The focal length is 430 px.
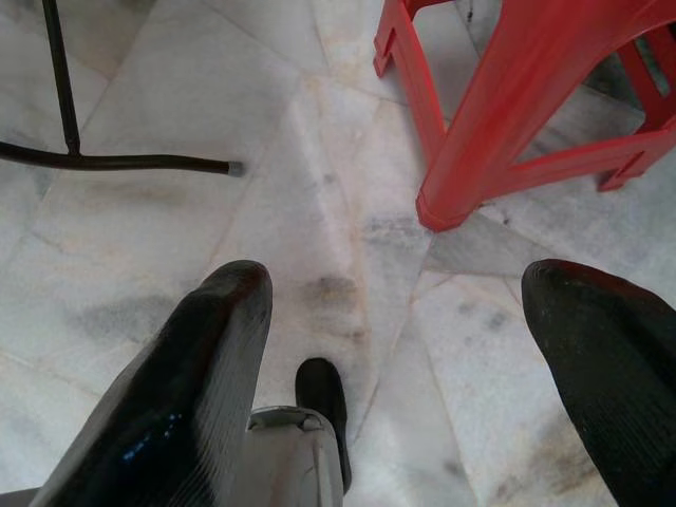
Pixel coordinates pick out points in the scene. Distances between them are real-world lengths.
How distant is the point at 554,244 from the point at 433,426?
0.344 meters

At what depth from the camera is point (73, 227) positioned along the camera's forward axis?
28.53 inches

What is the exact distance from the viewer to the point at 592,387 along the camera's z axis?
0.246 ft

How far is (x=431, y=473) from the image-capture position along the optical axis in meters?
0.625

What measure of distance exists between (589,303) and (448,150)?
45.5cm

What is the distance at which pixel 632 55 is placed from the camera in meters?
0.618

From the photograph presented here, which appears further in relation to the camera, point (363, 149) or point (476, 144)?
point (363, 149)

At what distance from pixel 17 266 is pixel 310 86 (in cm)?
58.9

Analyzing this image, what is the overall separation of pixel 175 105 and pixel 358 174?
362 mm

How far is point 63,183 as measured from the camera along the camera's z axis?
2.440 feet

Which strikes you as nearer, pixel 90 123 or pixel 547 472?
pixel 547 472

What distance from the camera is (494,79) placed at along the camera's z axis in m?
0.379

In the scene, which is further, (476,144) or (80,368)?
(80,368)

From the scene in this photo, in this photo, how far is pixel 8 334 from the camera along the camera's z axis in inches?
27.30

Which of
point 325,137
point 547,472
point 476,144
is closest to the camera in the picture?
point 476,144

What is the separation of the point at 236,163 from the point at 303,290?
250mm

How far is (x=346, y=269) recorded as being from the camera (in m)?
0.687

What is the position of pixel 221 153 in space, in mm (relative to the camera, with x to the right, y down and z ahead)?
(-205, -171, 741)

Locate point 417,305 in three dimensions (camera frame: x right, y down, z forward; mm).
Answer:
(124, 84, 670)

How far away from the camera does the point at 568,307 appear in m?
0.082

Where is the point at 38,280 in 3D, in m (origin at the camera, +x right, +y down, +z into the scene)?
(-0.503, 0.047, 0.709)

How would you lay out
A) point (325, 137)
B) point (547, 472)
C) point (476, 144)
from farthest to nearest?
point (325, 137)
point (547, 472)
point (476, 144)

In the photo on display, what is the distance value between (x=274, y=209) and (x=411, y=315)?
283 mm
